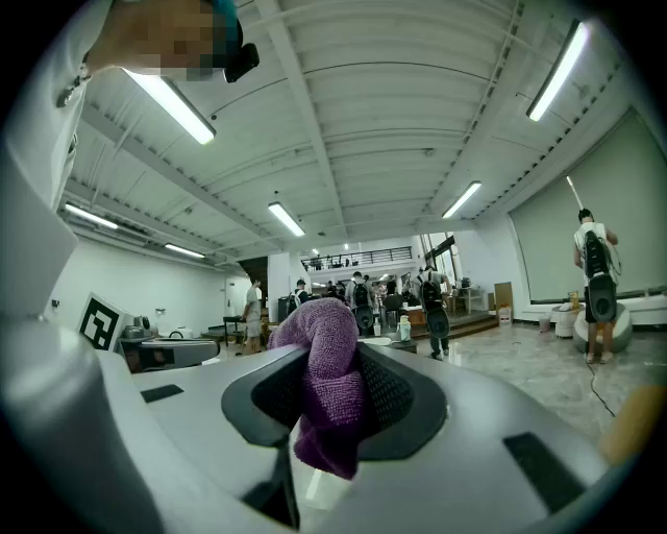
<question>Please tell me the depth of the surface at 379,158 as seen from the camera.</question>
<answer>1781 millimetres</answer>
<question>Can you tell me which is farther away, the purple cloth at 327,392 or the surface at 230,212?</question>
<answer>The surface at 230,212</answer>
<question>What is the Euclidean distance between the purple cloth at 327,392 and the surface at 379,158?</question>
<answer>2344 millimetres</answer>
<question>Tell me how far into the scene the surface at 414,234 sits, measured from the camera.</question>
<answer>3904 millimetres</answer>
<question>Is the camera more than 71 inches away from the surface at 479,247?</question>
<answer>Yes</answer>
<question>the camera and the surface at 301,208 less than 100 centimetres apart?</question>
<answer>No</answer>
